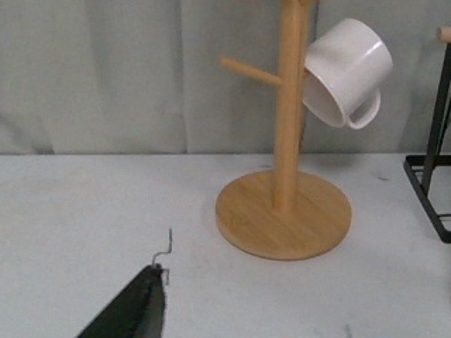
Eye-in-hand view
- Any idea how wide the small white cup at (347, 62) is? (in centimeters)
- Something like 6.8 centimeters.
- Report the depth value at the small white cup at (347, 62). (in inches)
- About 17.7 inches.
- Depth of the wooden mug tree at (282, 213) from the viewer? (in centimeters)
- It's roughly 51.2 centimeters from the lens.
